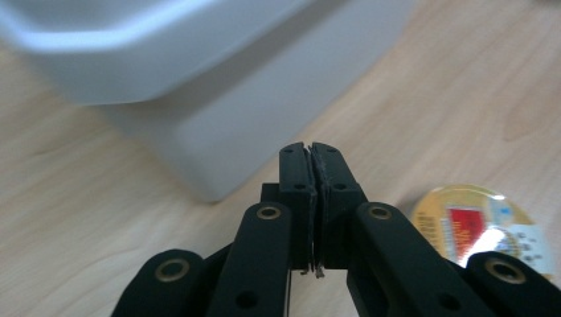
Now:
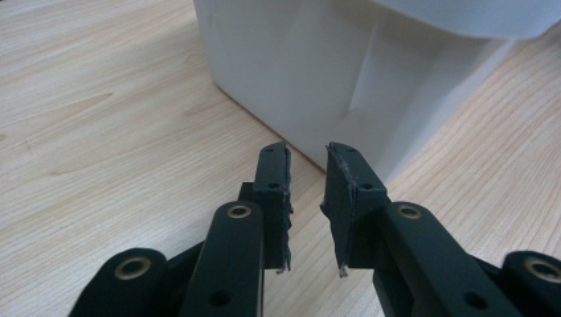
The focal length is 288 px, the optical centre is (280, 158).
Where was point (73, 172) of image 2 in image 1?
[56, 150]
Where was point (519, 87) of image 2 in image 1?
[461, 25]
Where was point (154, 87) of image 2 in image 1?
hidden
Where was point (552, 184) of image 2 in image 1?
[478, 112]
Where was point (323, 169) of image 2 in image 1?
hidden
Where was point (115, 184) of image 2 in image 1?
[94, 155]
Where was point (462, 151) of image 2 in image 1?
[401, 91]
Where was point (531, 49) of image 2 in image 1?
out of view
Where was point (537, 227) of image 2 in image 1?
[460, 151]
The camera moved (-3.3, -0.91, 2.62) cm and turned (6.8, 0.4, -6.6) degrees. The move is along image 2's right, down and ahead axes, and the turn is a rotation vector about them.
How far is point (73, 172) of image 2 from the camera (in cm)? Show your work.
Match in image 1: (56, 150)
Lens distortion: small
Without the rotation = (56, 150) rotated by (-6.8, -0.4, 6.6) degrees = (54, 158)
Parallax in x = 54 − 73 = -19 px
Pixels from centre = 54 − 280 = -226 px
Depth = (focal length × move right − pixels from centre × move ahead) ÷ parallax = (288 × (-3.3) − (-226) × 2.62) ÷ (-19) = (-950.4 − (-592.12)) ÷ (-19) = -358.28 ÷ (-19) = 18.9 cm
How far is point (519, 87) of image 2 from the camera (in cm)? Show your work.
Match in image 1: (461, 25)
Lens distortion: small
Without the rotation = (461, 25) rotated by (-6.8, -0.4, 6.6) degrees = (462, 85)
Parallax in x = 462 − 519 = -57 px
Pixels from centre = 462 − 280 = 182 px
Depth = (focal length × move right − pixels from centre × move ahead) ÷ parallax = (288 × (-3.3) − 182 × 2.62) ÷ (-57) = (-950.4 − 476.84) ÷ (-57) = -1427.24 ÷ (-57) = 25.0 cm
